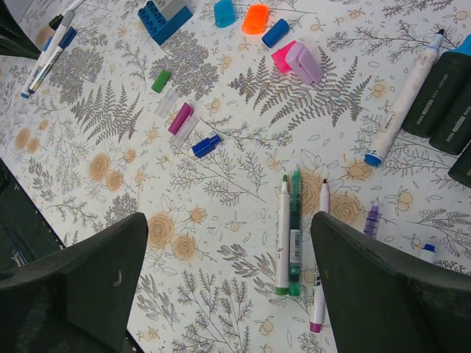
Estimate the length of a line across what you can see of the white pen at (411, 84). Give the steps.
True size ~ 14.0 cm
Edge pixels: (370, 165), (441, 29)
Size in pixels = sqrt((441 - 370)**2 + (165 - 29)**2) = 153 px
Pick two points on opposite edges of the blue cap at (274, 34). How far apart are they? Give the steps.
True size ~ 3.3 cm
Edge pixels: (265, 44), (286, 23)
Size in pixels = sqrt((286 - 265)**2 + (44 - 23)**2) = 30 px
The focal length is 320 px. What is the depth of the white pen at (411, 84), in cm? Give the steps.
Depth = focal length * true size / size in pixels = 320 * 14.0 / 153 = 29.3 cm
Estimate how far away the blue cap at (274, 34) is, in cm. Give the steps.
Depth = focal length * true size / size in pixels = 320 * 3.3 / 30 = 35.2 cm
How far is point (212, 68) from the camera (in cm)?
40.0
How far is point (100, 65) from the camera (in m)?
0.507
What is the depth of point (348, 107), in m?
0.311
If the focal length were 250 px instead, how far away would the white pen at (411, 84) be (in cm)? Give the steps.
Depth = focal length * true size / size in pixels = 250 * 14.0 / 153 = 22.9 cm
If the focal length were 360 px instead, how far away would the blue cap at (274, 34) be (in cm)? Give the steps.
Depth = focal length * true size / size in pixels = 360 * 3.3 / 30 = 39.6 cm
